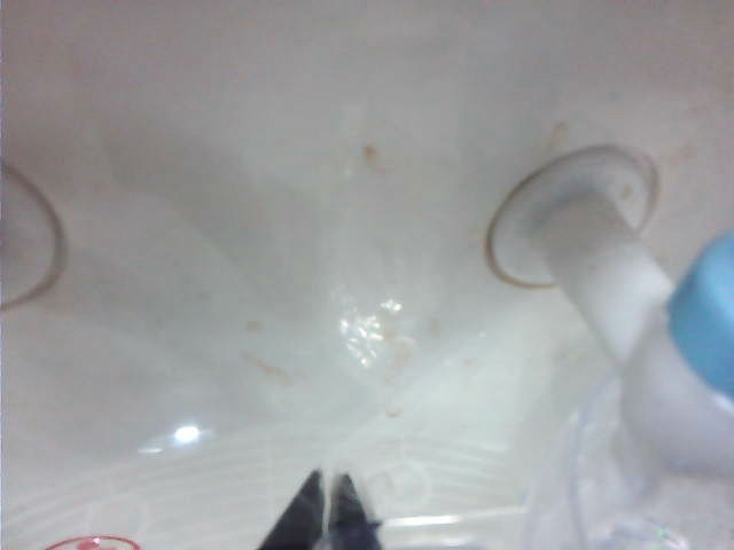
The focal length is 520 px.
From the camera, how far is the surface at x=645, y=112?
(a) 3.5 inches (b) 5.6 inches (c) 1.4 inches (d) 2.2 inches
a
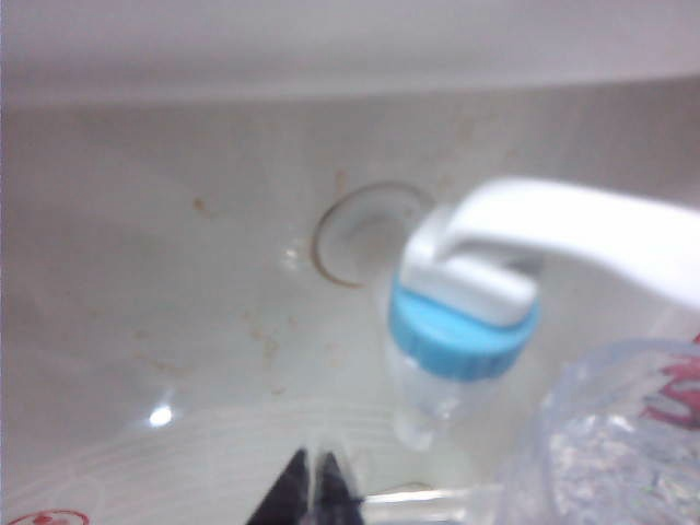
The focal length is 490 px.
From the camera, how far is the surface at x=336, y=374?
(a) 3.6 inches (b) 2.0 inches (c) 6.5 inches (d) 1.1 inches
c
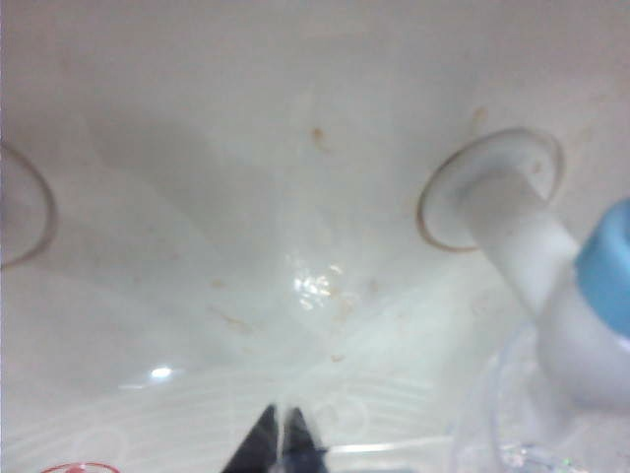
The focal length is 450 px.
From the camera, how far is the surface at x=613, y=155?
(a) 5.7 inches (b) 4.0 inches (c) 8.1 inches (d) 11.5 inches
b
